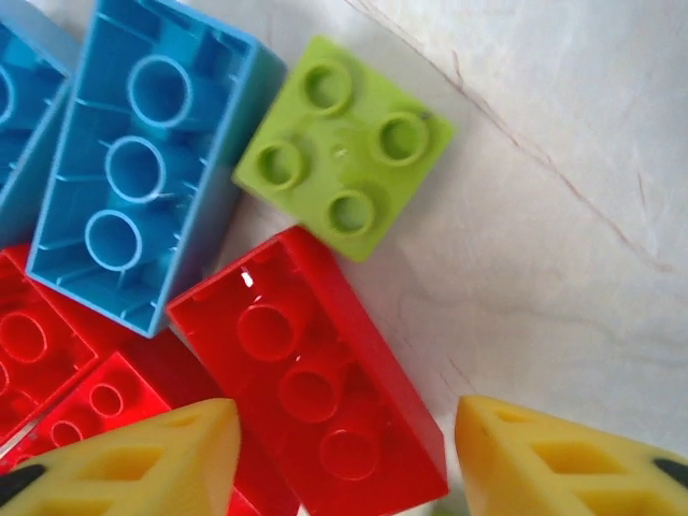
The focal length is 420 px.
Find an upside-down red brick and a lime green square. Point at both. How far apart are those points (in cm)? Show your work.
Upside-down red brick: pixel (312, 375), depth ≈ 8.8 cm
Lime green square: pixel (344, 145), depth ≈ 7.9 cm
Difference across the image ≈ 4.6 cm
Depth difference = 8.8 - 7.9 = 0.9 cm
Total distance = √(difference across the image² + depth difference²) = √(4.6² + 0.9²) = 4.7 cm
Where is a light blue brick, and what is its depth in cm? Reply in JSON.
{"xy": [146, 177], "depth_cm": 8.6}
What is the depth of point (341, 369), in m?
0.086
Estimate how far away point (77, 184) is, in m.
0.087
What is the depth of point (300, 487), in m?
0.092
